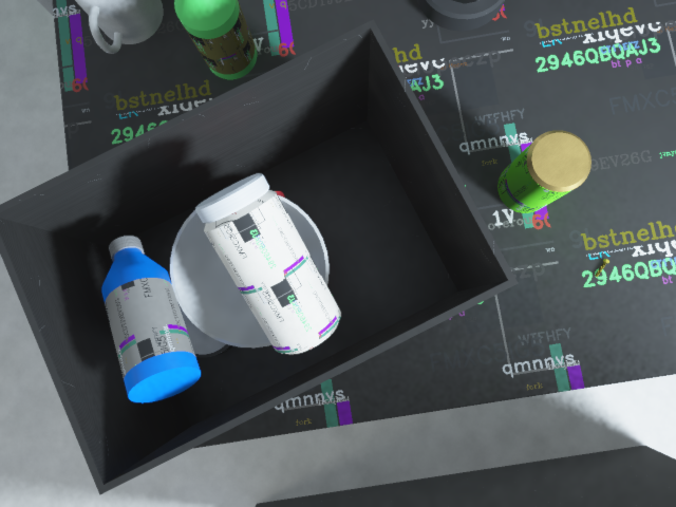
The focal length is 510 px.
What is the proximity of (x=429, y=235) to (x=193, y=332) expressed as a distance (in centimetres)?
30.9

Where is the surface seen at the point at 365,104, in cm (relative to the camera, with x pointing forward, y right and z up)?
(61.0, 3.3, 17.8)

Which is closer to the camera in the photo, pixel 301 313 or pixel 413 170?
pixel 301 313

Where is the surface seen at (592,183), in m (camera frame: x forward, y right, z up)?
(0.646, 0.320, 0.089)

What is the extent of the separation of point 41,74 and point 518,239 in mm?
1562

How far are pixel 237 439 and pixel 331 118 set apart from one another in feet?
1.328

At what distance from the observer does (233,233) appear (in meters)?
0.397

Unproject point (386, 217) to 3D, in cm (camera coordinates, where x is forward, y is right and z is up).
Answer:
(64.9, 6.1, 4.6)

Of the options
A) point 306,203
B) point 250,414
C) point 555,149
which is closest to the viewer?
point 250,414

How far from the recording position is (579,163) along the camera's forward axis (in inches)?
20.71

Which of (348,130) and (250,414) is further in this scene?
(348,130)

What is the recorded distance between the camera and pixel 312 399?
2.065ft

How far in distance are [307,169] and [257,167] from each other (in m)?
0.066

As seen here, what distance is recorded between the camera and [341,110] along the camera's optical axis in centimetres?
59.3

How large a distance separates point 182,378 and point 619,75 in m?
0.640

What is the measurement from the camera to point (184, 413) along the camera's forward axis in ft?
2.056

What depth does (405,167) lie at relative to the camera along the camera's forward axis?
1.916ft

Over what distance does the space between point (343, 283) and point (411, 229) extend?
0.109 meters

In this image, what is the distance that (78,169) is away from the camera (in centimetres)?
44.6

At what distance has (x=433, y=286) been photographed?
25.04 inches

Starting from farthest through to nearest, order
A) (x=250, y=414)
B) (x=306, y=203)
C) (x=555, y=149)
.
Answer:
(x=306, y=203) → (x=555, y=149) → (x=250, y=414)

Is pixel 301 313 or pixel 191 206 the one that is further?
pixel 191 206

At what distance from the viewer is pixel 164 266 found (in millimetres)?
654
